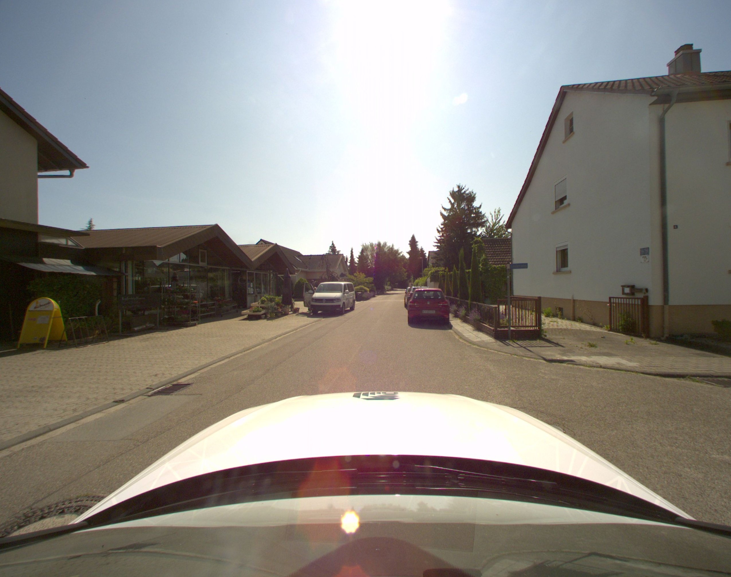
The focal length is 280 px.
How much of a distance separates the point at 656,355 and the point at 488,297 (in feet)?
54.4

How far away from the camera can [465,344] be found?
764 centimetres

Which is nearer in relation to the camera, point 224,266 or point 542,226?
point 542,226

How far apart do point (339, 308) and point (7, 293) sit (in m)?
12.0

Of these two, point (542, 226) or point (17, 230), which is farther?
point (542, 226)

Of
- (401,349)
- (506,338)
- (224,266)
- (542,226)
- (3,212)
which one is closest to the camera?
(401,349)

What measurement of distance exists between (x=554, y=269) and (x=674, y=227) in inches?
194

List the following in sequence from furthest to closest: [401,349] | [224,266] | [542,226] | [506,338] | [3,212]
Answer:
[224,266] → [542,226] → [3,212] → [506,338] → [401,349]

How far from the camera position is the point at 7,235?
9.07m

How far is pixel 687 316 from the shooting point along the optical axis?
729cm

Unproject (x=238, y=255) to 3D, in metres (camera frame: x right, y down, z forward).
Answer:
(-7.09, -1.84, 15.67)

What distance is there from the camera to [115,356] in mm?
7122

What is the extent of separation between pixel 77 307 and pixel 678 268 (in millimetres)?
18331

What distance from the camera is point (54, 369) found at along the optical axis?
6.05 metres

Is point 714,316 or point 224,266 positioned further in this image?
point 224,266

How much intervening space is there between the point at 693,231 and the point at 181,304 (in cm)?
1722

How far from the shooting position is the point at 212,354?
7.12 metres

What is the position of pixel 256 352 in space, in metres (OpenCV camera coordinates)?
(-2.82, 1.63, 7.25)

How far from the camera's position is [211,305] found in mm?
15859

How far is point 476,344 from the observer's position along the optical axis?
7.55 meters

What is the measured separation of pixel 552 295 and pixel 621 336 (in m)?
4.86

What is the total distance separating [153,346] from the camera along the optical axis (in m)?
8.11

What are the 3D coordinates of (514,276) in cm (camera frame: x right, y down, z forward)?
(909, -76, 1676)
